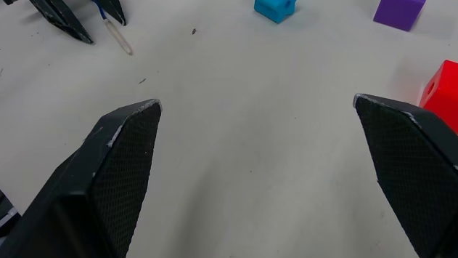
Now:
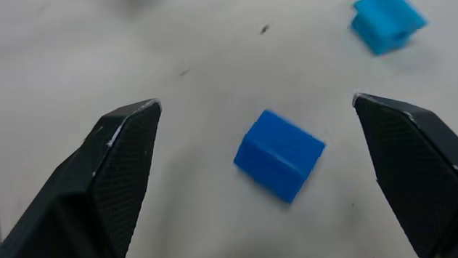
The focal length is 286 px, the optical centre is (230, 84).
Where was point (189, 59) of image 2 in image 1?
[144, 70]
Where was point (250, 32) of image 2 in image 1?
[183, 36]
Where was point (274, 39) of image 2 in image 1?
[203, 35]
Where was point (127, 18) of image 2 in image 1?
[79, 58]
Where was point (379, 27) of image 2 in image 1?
[271, 1]
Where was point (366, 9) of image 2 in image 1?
out of view
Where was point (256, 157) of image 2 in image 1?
moved
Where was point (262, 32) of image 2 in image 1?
[192, 33]
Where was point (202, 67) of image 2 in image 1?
[157, 71]
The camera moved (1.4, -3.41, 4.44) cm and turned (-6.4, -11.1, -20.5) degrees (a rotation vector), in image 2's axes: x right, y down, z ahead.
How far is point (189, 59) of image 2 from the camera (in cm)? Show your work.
In image 1: (144, 70)
Lens distortion: small
Corrected for the turn = (144, 70) rotated by (6.4, 11.1, 20.5) degrees = (215, 20)
Shift in y = 20 - 59 = -39 px
Pixels from centre = 20 - 84 = -64 px
Depth = (focal length * move down - pixels from centre * move ahead) / shift = (286 * (-3.41) - (-64) * 4.44) / (-39) = (-975.26 - (-284.16)) / (-39) = -691.1 / (-39) = 17.7 cm
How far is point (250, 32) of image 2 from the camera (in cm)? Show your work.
In image 1: (183, 36)
Lens distortion: small
Corrected for the turn = (183, 36) rotated by (6.4, 11.1, 20.5) degrees = (263, -1)
Shift in y = -1 - 32 = -33 px
Pixels from centre = -1 - 84 = -85 px
Depth = (focal length * move down - pixels from centre * move ahead) / shift = (286 * (-3.41) - (-85) * 4.44) / (-33) = (-975.26 - (-377.4)) / (-33) = -597.86 / (-33) = 18.1 cm
